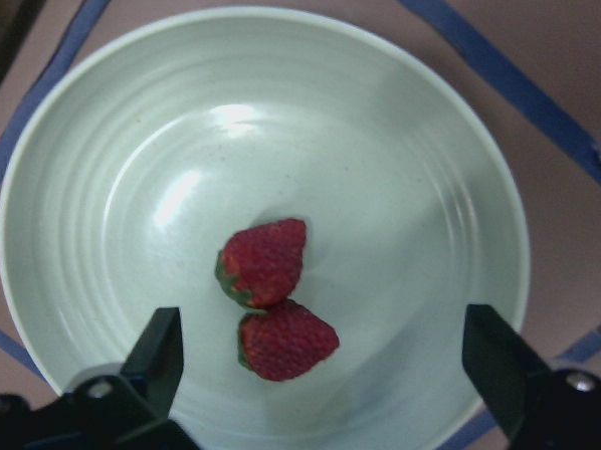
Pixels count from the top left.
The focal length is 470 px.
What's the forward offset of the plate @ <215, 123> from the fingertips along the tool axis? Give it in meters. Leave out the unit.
0.028
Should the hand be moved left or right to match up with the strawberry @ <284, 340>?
left
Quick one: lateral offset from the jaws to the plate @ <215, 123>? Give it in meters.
left: 0.039
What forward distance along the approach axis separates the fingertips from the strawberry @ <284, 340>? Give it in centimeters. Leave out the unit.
1.1
